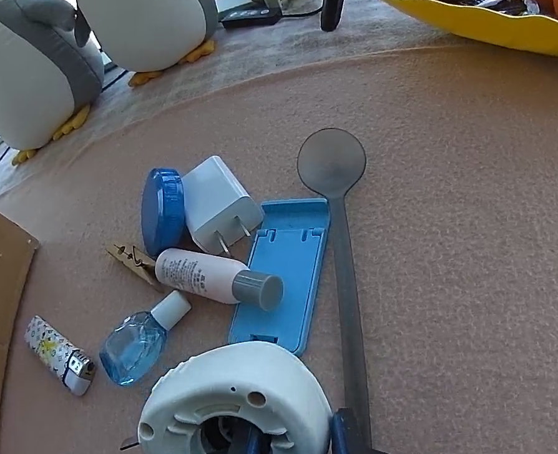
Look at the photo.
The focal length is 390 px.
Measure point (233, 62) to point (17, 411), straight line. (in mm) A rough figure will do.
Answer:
330 mm
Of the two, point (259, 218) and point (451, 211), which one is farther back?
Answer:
Point (259, 218)
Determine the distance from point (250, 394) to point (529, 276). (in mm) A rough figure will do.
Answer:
125 mm
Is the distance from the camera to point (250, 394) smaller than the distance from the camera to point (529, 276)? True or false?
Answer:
True
